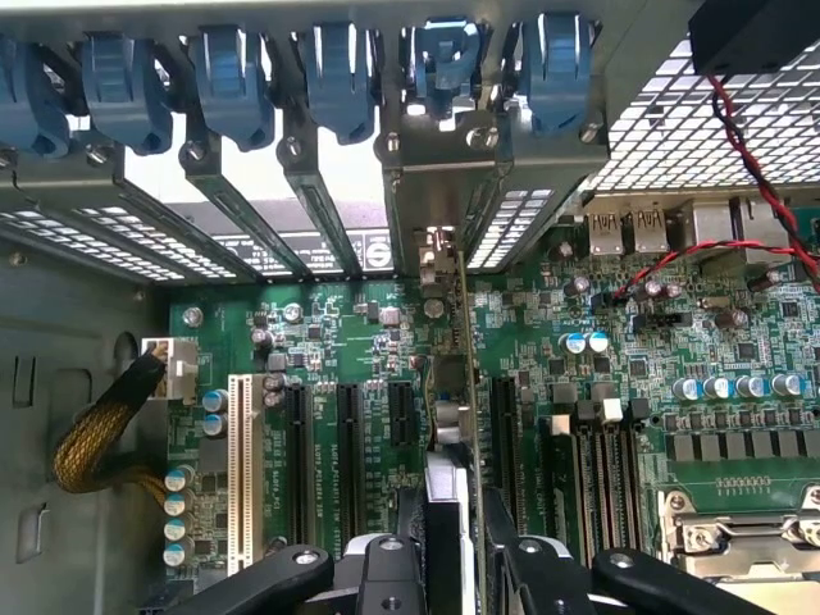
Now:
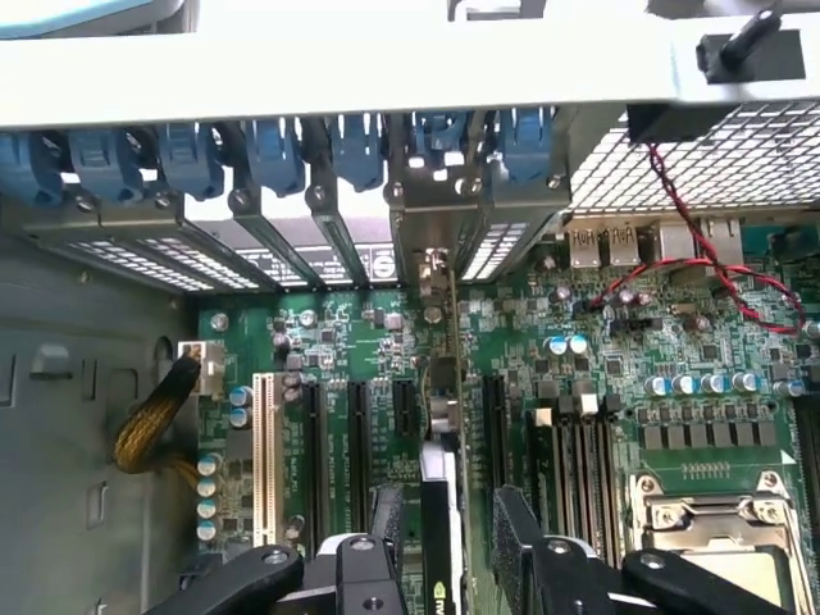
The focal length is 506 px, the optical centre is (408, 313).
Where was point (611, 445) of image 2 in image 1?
[636, 456]
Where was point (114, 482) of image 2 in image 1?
[57, 503]
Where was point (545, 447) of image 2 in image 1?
[562, 460]
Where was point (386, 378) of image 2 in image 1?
[381, 380]
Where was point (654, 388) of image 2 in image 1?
[684, 392]
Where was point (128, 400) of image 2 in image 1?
[78, 406]
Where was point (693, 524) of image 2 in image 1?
[731, 547]
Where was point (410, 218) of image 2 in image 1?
[409, 181]
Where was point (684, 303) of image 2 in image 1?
[717, 295]
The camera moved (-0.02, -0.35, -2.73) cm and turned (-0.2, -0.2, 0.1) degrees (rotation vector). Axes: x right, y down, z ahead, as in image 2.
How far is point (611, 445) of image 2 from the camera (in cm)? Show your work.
Match in image 1: (636, 456)
Lens distortion: small
Without the rotation = (636, 456) rotated by (0.2, 0.2, -0.1) degrees = (638, 454)
Disparity in x = 638 - 611 = 27 px
Pixels from centre = 638 - 408 = 230 px
Depth = (focal length * move right - pixels from centre * move ahead) / disparity = (506 * (-0.02) - 230 * (-2.73)) / 27 = (-10.12 - (-627.9)) / 27 = 617.78 / 27 = 22.9 cm
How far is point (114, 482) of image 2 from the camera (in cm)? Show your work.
Match in image 1: (57, 503)
Lens distortion: small
Without the rotation = (57, 503) rotated by (0.2, 0.2, -0.1) degrees = (60, 501)
Disparity in x = 60 - 114 = -54 px
Pixels from centre = 60 - 408 = -348 px
Depth = (focal length * move right - pixels from centre * move ahead) / disparity = (506 * (-0.02) - (-348) * (-2.73)) / (-54) = (-10.12 - 950.04) / (-54) = -960.16 / (-54) = 17.8 cm
